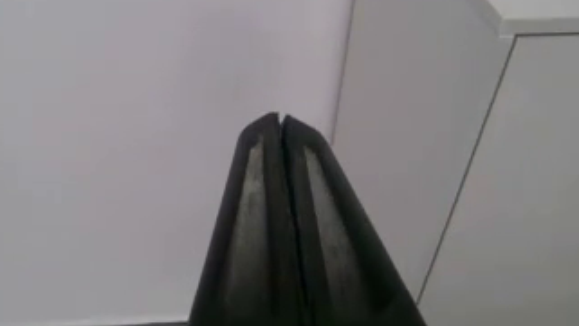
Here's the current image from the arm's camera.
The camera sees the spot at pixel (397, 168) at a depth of 43 cm.
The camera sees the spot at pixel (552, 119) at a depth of 30 cm.
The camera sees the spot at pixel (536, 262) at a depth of 39 cm.
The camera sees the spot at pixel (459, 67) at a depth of 32 cm.
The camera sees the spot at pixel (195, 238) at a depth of 67 cm.
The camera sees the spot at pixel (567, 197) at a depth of 35 cm.
